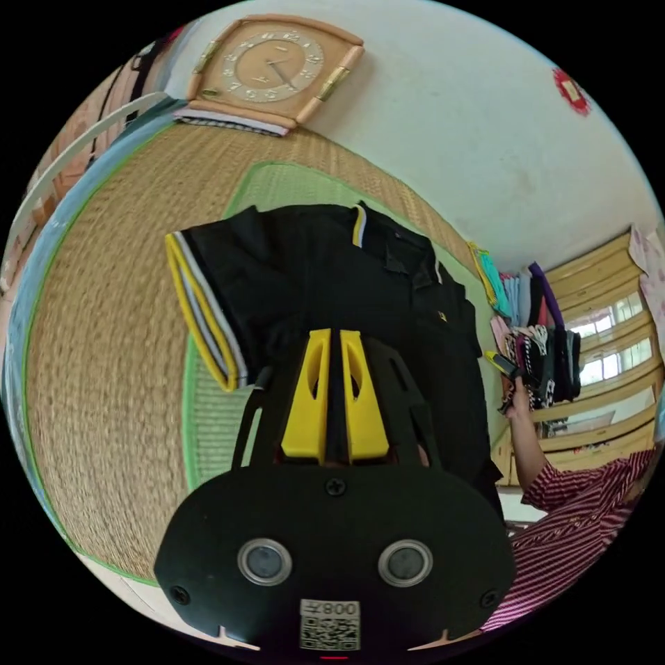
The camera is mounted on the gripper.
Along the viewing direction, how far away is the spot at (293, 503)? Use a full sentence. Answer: The spot at (293, 503) is at a depth of 0.041m.
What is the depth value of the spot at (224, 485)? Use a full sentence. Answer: From where the picture was taken, the spot at (224, 485) is about 0.043m away.
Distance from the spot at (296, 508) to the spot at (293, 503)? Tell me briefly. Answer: Straight-line distance, the spot at (293, 503) to the spot at (296, 508): 0.002m.
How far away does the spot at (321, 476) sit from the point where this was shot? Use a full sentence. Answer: The depth of the spot at (321, 476) is 0.048m.
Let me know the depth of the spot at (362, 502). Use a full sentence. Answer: The spot at (362, 502) appears at a camera distance of 0.041m.
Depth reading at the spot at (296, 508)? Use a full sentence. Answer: The depth of the spot at (296, 508) is 0.040m.
